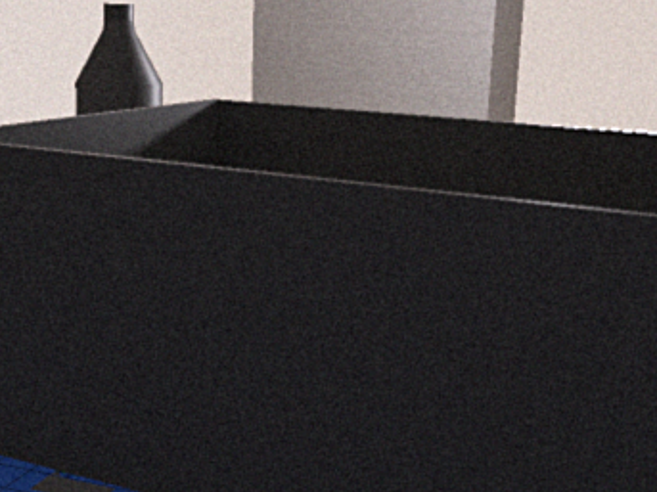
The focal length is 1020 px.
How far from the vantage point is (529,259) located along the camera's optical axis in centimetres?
53.0

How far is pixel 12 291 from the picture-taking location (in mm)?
679

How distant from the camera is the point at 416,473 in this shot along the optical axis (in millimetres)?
581

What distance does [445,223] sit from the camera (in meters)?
0.545

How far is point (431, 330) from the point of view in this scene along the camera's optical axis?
0.560 meters

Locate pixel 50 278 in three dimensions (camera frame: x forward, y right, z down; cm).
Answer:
(66.3, -18.1, 2.1)

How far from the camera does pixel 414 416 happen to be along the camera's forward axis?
575 mm

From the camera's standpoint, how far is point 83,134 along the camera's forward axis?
843mm

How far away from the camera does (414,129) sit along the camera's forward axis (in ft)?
3.135

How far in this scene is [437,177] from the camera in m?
0.955
